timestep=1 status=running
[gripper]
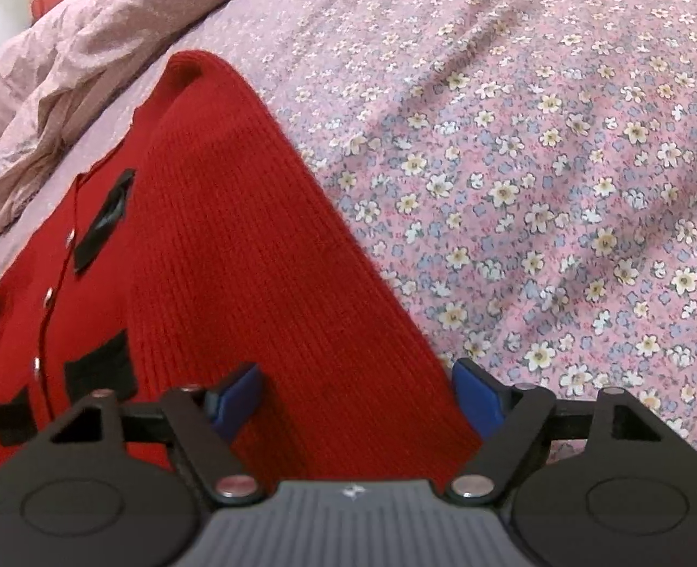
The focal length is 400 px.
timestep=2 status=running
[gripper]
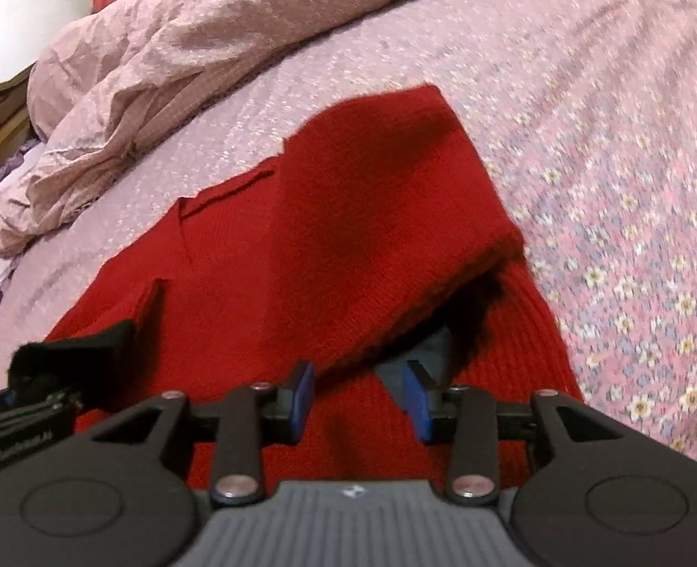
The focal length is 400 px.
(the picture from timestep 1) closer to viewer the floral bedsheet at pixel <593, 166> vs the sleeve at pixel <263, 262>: the floral bedsheet
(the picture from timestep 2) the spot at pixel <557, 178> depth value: 20.5 centimetres
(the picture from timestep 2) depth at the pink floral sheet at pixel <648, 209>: 16.7 centimetres
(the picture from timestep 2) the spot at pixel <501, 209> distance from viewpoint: 18.4 centimetres
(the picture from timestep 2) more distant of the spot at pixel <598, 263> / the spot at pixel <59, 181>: the spot at pixel <59, 181>
